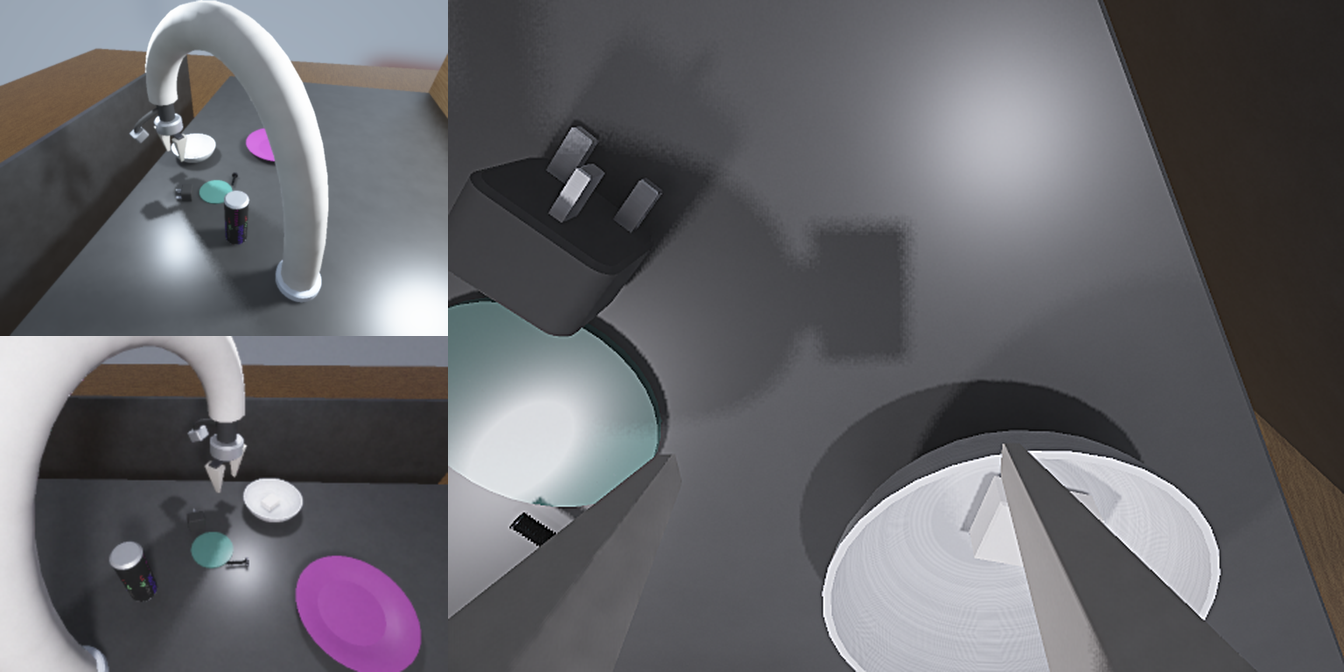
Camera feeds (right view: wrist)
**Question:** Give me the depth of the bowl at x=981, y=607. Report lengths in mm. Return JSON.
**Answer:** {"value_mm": 250}

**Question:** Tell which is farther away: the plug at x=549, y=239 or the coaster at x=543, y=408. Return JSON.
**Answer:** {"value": "coaster"}

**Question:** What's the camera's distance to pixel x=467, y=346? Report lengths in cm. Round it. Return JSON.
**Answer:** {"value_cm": 19}

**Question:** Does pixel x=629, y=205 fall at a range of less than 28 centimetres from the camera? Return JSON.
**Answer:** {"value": true}

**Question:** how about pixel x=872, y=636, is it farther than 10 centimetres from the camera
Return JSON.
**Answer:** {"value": true}

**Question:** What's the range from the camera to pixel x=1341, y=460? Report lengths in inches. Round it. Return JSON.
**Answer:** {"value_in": 34}

